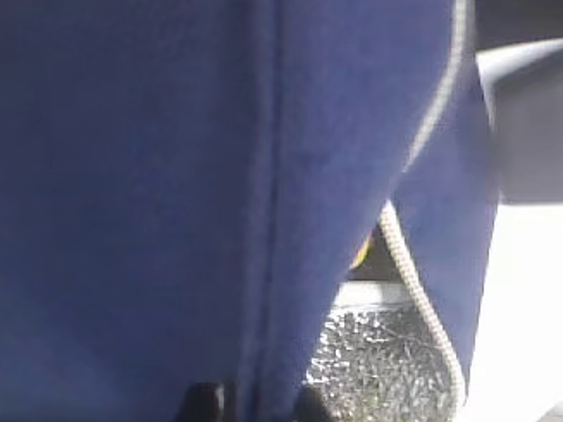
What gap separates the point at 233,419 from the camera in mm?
105

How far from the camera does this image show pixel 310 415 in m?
0.105

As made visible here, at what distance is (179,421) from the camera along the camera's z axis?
10.4cm

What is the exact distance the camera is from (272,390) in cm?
11.1

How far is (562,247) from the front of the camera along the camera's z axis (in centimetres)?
51.7

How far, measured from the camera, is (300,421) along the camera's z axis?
4.07 inches
